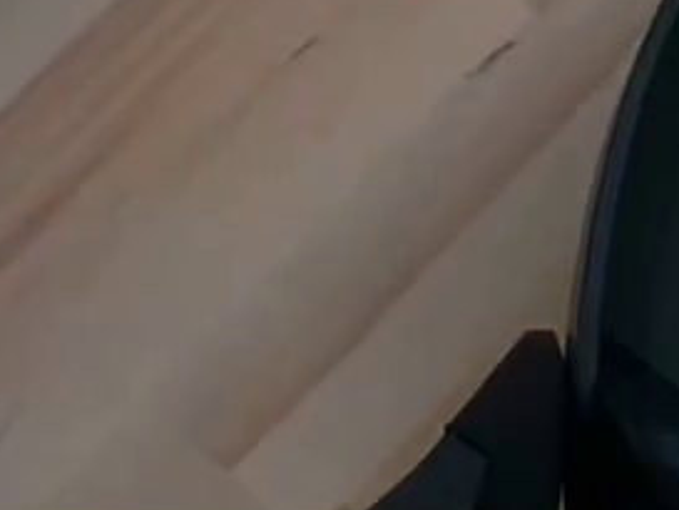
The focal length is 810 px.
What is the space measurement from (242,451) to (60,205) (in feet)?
0.222

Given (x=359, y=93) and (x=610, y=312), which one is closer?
(x=610, y=312)

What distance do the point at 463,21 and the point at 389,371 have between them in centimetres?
8.5

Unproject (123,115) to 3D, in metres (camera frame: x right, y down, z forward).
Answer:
(-0.047, -0.032, 0.194)

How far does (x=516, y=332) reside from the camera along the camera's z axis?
18.4 cm

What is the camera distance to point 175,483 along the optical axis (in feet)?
0.614

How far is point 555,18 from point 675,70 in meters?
0.079

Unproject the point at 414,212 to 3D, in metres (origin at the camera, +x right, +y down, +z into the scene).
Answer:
(0.018, -0.010, 0.188)

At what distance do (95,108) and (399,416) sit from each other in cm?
9.8

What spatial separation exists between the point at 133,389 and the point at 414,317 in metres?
0.063

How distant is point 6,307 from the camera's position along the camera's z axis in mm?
192

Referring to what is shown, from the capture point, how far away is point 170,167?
0.193 m

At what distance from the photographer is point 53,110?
195 mm

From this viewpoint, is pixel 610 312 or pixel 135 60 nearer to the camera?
pixel 610 312

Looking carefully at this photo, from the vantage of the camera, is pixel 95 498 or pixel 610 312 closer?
pixel 610 312

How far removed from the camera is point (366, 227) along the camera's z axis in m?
0.188

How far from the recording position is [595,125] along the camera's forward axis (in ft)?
0.610

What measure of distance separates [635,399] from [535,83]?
123 millimetres

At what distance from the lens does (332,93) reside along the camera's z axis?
0.191m

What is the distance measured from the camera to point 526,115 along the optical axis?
188 millimetres

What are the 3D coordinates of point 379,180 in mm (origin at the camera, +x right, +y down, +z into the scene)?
(10, -17, 189)
